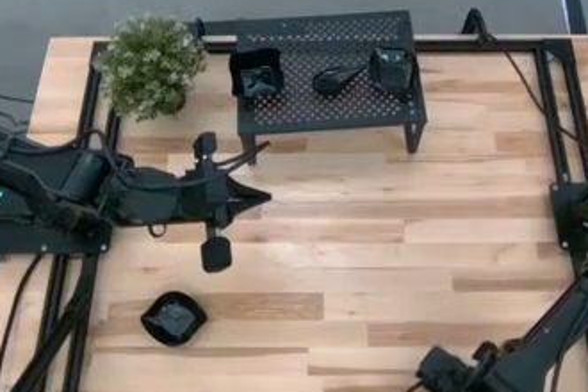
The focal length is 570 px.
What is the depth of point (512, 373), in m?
0.670
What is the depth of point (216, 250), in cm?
72.0
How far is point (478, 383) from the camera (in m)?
0.689
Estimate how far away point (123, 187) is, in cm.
63.0
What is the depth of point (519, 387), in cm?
66.7
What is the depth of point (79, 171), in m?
0.683
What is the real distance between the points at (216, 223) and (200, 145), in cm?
10.8
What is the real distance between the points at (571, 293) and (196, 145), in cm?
50.3
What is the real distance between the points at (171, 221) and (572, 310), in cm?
49.3
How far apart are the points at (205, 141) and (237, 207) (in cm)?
9.9
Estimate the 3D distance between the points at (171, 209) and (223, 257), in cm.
8.9
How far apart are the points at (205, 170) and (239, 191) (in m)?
0.094
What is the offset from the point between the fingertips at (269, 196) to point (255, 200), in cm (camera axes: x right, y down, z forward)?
-1.8, 0.2, -2.1
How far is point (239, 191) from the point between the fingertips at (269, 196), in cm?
5.1
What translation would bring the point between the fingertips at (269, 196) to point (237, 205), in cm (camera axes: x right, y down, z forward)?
-3.9, 0.7, -4.2
